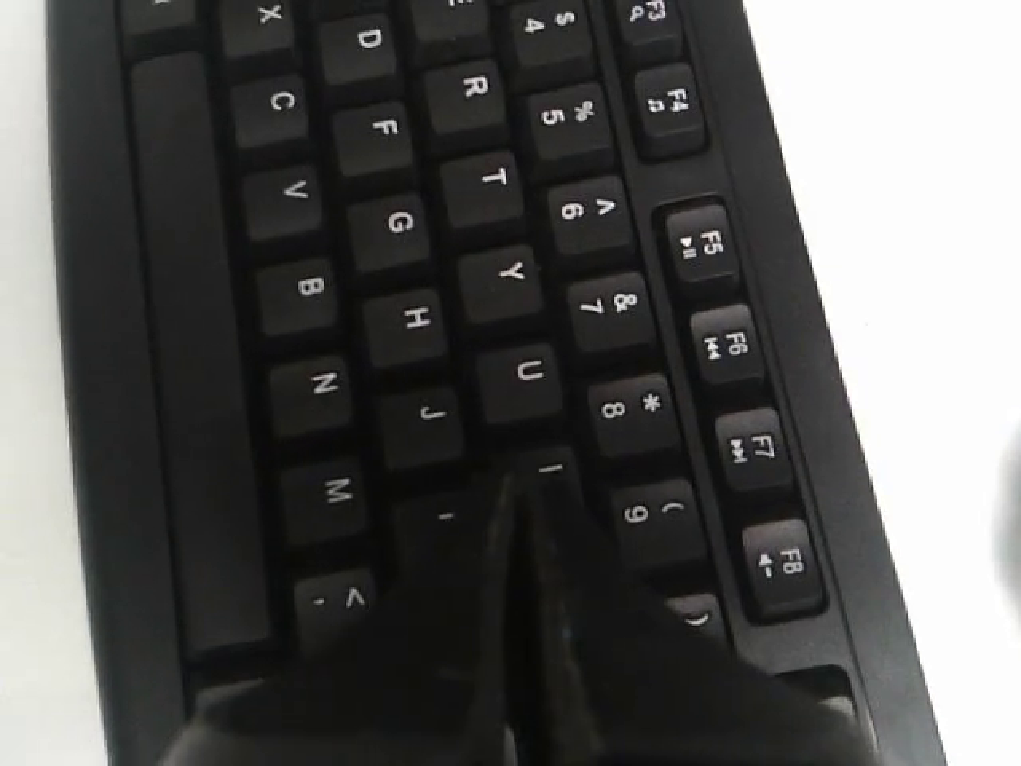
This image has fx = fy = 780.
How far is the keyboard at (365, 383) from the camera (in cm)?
14.8
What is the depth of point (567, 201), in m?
0.15
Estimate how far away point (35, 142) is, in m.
0.17
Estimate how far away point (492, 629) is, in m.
0.07
